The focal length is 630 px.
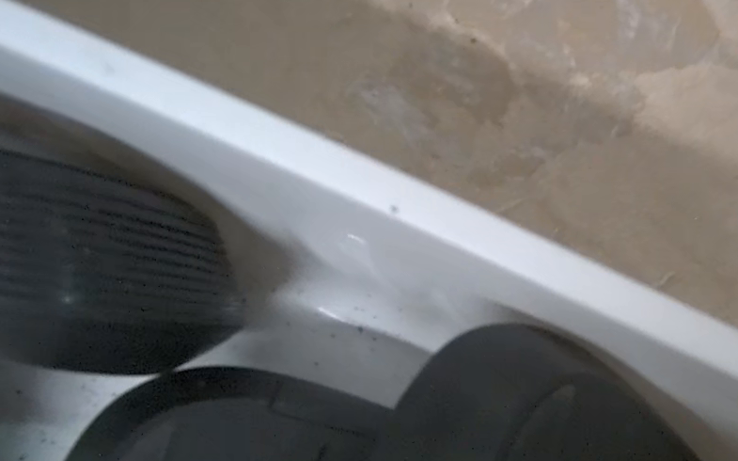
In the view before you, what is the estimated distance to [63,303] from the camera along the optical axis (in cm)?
10.9

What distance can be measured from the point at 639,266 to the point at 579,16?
0.061 metres

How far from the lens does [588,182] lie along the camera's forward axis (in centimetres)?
15.1

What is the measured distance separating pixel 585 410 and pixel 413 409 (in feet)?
0.079

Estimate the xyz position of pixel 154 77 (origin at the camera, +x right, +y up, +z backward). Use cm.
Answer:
(-2.5, 1.7, -9.6)

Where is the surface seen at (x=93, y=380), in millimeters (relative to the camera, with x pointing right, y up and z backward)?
(-60, -33, -163)

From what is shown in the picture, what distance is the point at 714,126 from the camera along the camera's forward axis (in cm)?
14.8

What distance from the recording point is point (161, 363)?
4.85 inches

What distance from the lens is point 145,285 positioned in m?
0.114

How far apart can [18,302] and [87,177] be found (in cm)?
2.0

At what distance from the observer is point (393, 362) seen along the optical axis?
0.489 ft

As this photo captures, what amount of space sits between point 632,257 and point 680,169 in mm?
24

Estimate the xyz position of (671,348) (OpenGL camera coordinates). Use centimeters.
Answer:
(4.1, -1.4, -7.8)

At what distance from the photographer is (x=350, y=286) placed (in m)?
0.142

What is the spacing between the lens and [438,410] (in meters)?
0.084

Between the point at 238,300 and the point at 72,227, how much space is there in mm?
28

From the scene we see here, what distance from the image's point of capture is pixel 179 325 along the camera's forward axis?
11.8cm
